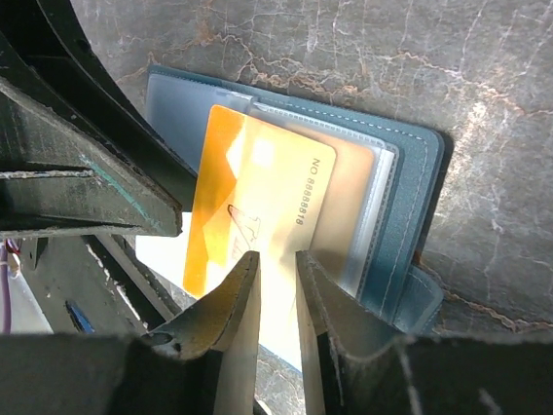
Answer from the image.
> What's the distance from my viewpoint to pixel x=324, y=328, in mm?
Around 80 mm.
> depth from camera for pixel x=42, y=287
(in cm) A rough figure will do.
Pixel x=42, y=287 sits about 37 cm away.
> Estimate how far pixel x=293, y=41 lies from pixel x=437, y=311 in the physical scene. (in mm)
Just about 106 mm.
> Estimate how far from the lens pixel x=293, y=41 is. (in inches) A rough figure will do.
Pixel x=293, y=41 sits about 6 in away.
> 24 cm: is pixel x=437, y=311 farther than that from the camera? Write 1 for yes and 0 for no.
0
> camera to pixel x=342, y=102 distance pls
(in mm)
143 mm or so.
